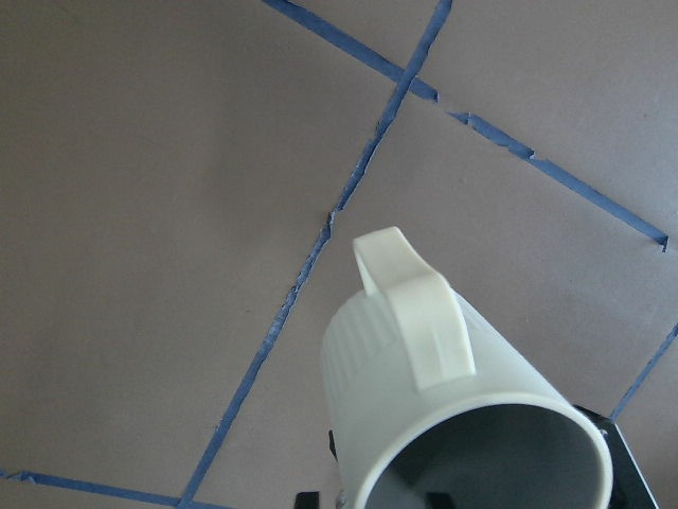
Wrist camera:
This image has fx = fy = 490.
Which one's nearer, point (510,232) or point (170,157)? point (170,157)
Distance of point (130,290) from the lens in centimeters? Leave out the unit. 34.9
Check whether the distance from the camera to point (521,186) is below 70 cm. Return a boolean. true
